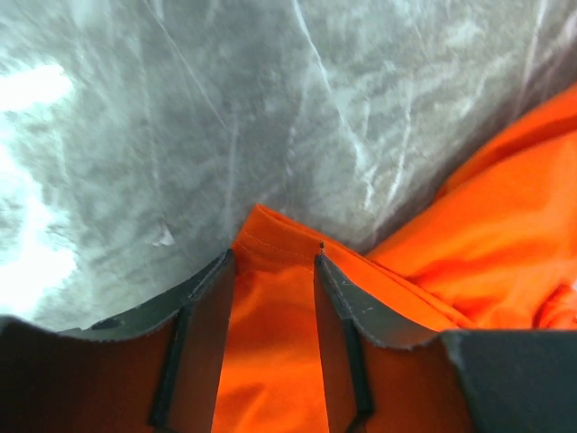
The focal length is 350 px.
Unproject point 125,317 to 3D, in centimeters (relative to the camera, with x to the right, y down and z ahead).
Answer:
(-3.7, 2.3, 8.1)

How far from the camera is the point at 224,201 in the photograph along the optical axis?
0.143 m

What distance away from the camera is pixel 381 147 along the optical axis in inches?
6.48

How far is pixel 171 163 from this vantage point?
12.9cm

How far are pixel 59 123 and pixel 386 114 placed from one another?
0.128m

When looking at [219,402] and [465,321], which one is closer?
[219,402]

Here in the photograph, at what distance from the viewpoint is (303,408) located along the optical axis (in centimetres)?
18.2

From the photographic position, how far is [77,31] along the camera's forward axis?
0.343 feet

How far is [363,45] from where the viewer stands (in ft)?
0.468

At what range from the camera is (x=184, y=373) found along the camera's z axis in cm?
8.2

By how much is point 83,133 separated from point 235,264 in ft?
0.247

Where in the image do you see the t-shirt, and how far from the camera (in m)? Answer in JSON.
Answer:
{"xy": [270, 343], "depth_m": 0.167}

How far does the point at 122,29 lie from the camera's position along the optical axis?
0.109 meters

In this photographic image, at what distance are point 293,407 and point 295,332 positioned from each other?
0.144 feet

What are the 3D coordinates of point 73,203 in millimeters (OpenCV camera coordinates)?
(-74, -5, 121)

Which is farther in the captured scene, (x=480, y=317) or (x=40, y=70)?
(x=480, y=317)

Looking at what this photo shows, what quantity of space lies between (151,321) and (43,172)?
0.073m

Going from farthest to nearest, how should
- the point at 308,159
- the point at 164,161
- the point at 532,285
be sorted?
the point at 532,285, the point at 308,159, the point at 164,161
